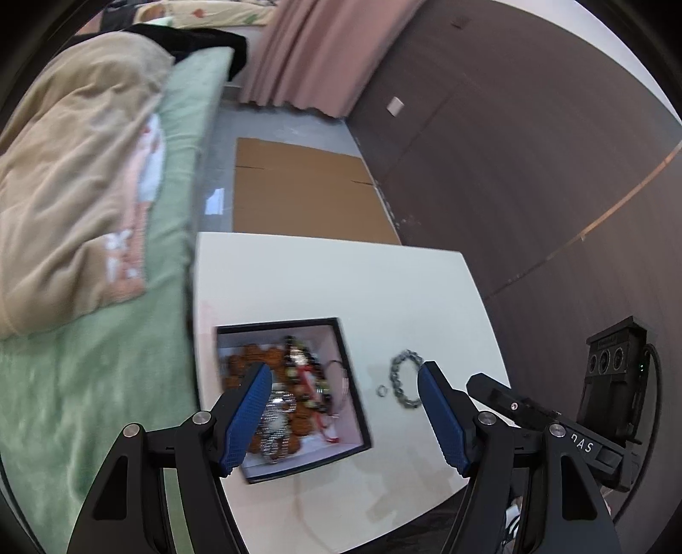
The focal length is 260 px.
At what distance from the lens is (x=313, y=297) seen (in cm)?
29.3

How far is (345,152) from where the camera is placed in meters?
1.302

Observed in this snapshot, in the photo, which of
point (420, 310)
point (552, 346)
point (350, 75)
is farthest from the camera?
point (350, 75)

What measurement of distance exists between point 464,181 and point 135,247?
0.949 m

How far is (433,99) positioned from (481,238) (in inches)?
26.18

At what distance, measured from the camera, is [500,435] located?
2.42 inches

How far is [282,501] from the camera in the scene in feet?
0.586

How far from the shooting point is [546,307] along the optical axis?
1.894ft

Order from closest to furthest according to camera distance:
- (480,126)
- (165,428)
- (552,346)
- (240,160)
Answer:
(165,428) → (552,346) → (480,126) → (240,160)

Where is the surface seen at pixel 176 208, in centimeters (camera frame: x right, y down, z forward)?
(-21.3, -11.3, 27.4)

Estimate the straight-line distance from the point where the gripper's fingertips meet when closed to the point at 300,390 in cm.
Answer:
9.7

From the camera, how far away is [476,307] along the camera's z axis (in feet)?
1.360

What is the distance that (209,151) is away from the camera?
907mm

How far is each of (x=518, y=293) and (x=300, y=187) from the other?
0.907 m

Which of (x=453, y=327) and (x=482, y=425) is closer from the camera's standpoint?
(x=482, y=425)

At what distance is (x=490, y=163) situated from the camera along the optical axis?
2.270ft

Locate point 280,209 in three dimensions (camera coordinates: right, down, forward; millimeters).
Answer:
(-233, -327, 927)

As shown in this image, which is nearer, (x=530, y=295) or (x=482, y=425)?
(x=482, y=425)

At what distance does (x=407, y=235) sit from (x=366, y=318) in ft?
2.829

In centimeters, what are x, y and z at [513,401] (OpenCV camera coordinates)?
(11.0, 6.8, 13.3)

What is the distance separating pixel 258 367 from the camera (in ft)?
0.349

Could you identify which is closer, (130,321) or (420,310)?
(130,321)

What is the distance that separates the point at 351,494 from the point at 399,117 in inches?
54.54

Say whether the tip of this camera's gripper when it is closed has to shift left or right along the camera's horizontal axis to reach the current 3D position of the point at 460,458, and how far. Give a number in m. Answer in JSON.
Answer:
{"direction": "right", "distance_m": 0.037}

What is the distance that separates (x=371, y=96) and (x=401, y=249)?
137.9cm

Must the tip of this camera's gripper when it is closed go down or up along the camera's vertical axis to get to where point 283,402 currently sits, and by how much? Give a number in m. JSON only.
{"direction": "down", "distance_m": 0.054}

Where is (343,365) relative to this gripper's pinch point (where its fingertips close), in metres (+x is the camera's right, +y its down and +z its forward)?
(0.001, 0.023, 0.084)
